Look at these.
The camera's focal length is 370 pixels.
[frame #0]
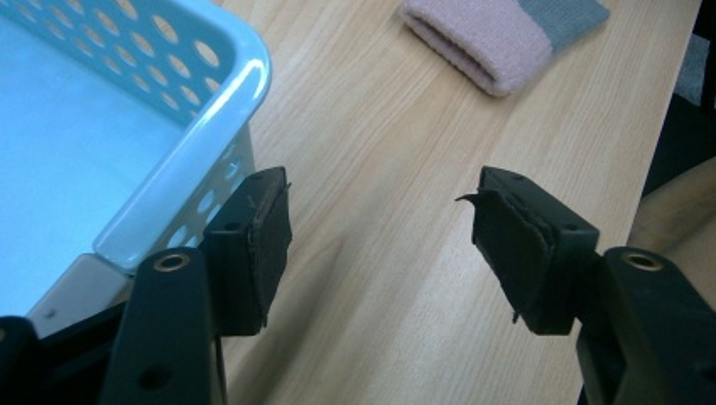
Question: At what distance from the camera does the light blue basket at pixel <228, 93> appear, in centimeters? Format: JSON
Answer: {"result_cm": 8.9}

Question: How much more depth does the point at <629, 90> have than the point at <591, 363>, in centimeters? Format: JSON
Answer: {"result_cm": 15.8}

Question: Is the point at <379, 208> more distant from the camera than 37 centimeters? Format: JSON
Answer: {"result": false}

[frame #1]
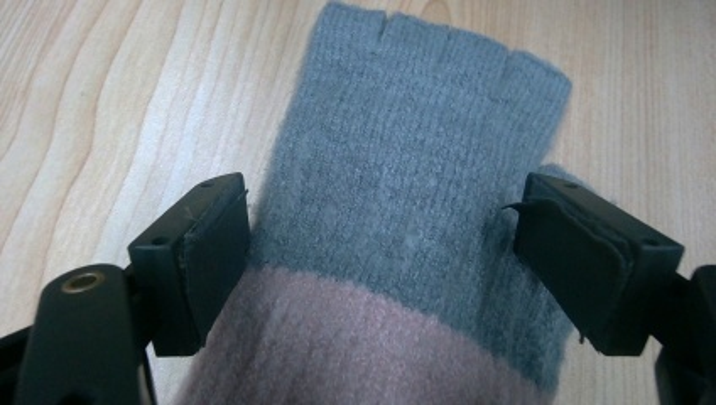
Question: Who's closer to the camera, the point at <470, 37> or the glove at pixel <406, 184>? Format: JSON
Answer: {"result": "glove at pixel <406, 184>"}

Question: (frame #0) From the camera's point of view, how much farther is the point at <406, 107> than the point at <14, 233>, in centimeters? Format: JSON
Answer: {"result_cm": 4.8}

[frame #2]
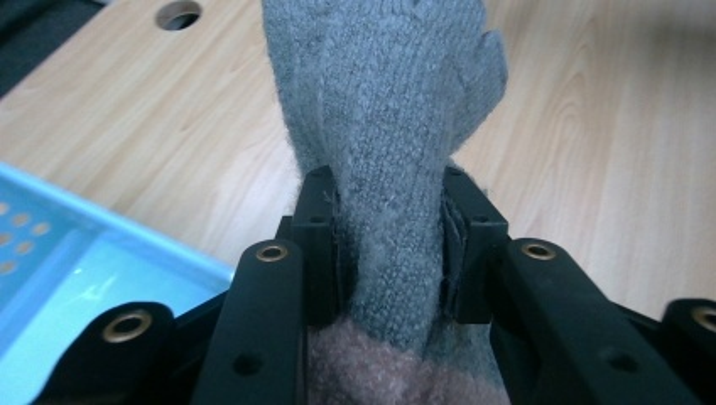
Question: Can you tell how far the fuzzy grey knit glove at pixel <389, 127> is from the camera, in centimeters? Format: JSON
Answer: {"result_cm": 8.8}

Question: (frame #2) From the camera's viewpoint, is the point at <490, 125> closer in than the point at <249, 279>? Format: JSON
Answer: {"result": false}

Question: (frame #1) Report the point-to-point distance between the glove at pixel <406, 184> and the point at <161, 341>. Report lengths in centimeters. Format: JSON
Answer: {"result_cm": 7.2}

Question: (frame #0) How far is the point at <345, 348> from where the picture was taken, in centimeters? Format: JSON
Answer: {"result_cm": 15.1}

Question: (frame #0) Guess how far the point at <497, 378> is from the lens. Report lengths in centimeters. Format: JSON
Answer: {"result_cm": 15.7}

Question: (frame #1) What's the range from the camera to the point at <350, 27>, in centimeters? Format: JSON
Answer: {"result_cm": 13.5}

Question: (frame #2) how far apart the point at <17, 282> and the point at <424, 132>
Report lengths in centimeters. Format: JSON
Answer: {"result_cm": 30.6}

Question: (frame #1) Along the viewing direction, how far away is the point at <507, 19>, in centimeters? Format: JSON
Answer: {"result_cm": 14.8}

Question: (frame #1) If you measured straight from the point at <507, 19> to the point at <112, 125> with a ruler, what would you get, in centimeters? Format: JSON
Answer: {"result_cm": 15.7}

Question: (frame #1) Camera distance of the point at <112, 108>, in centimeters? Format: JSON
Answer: {"result_cm": 13.1}

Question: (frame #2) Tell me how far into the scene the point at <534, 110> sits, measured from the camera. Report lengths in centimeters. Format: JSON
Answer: {"result_cm": 31.2}

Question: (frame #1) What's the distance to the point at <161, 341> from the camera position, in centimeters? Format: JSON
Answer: {"result_cm": 7.2}

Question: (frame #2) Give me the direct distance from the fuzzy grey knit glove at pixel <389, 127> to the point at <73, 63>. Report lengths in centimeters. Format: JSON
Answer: {"result_cm": 41.7}

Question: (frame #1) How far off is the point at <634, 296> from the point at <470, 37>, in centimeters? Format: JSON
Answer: {"result_cm": 10.4}

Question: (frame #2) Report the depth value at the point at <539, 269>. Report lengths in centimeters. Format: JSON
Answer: {"result_cm": 7.0}

